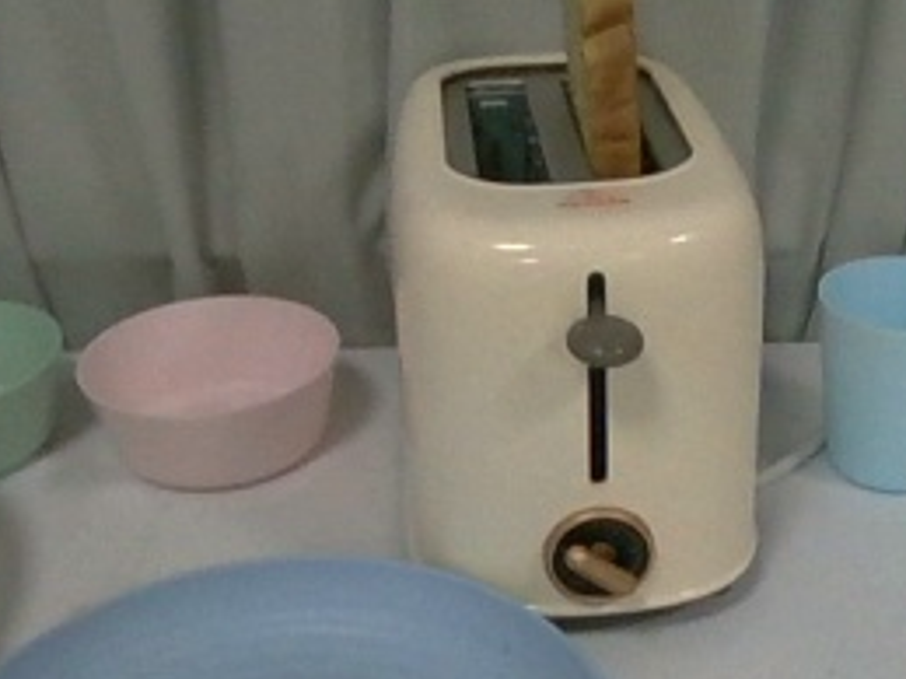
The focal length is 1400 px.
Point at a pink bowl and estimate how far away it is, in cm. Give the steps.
Pixel: (243, 411)
Endpoints: (85, 392), (330, 392)
Span in the image = 330 - 85 = 245 px
True span ~ 11.2 cm
Distance from the camera = focal length * true span / span in the image = 1400 * 11.2 / 245 = 64.0 cm
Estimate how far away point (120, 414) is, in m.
0.598
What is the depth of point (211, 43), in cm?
62.4
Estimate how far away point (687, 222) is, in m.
0.458
